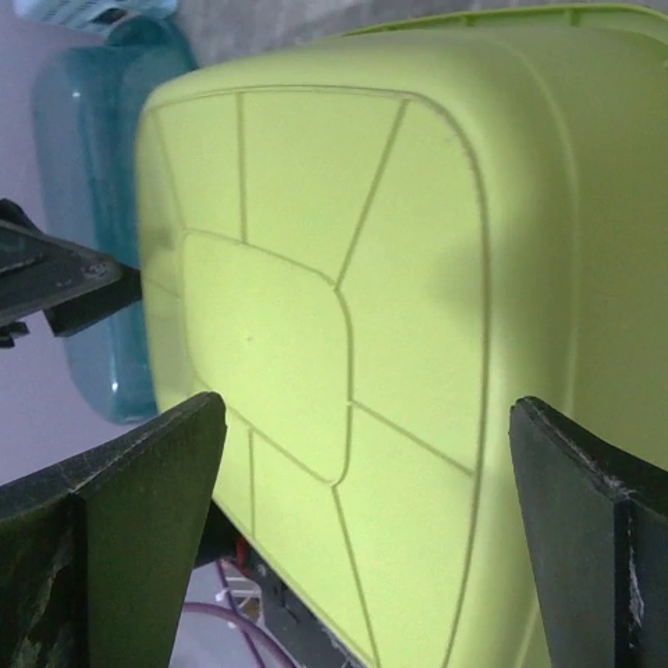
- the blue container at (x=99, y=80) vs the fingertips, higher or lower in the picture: higher
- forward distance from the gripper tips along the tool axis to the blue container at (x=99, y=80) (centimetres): 35.2
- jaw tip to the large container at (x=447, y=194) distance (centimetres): 6.1
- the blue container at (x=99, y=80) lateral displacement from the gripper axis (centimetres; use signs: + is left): +21.5
